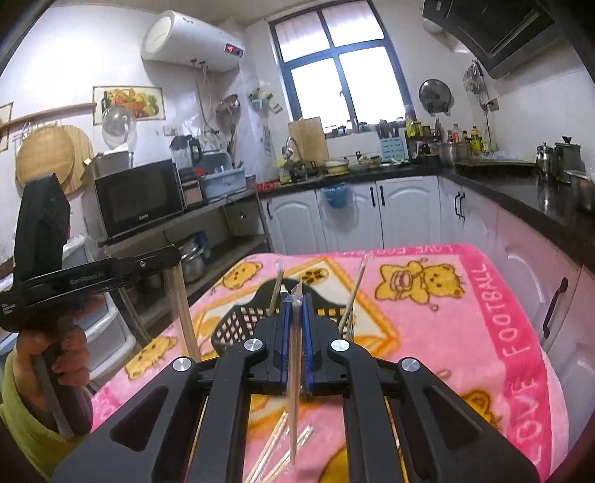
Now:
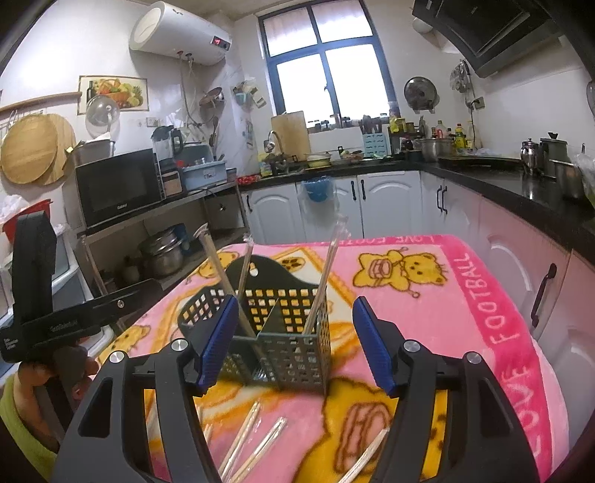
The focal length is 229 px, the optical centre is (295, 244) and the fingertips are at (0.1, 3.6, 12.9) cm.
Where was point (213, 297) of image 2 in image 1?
[244, 315]
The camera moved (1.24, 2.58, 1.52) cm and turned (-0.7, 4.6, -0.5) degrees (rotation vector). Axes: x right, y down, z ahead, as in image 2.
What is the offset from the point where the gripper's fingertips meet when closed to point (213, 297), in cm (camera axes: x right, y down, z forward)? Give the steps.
Match in image 1: (244, 315)
Lens distortion: small
With the camera's turn undone = (244, 315) rotated by (0.7, -4.6, 0.5) degrees = (224, 313)
Parallax in y = 313 - 297 = 16 px
Pixels from centre = 313 - 244 = 69 px
Depth = (focal length * move down - pixels from centre * move ahead) / parallax = (229 * 2.58 - 69 * 1.52) / 16 = (590.82 - 104.88) / 16 = 485.94 / 16 = 30.4 cm
Right of the camera ≈ -11.6 cm
Down from the camera ≈ 7.6 cm
From the fingertips = (right, down, depth) - fingertips = (-11.6, 7.6, 30.4) - (0.1, 3.6, 12.9) = (-11.7, 4.0, 17.5) cm
Between the fingers? no
